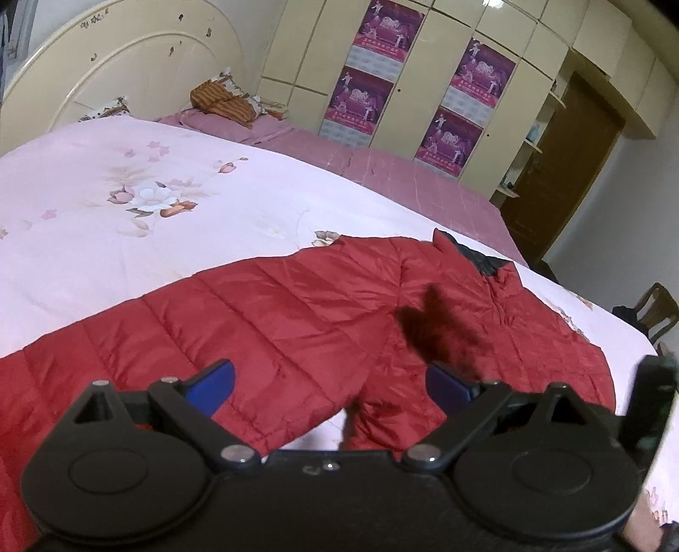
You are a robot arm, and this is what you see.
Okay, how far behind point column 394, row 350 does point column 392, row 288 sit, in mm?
60 mm.
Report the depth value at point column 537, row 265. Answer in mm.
2760 mm.
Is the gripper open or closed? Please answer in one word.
Open
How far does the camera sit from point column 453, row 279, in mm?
359 mm.
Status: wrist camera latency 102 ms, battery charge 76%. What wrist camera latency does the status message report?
The reported wrist camera latency is 102 ms.
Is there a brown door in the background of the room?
Yes, there is.
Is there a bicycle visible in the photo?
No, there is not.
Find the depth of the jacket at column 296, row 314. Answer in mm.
234 mm.
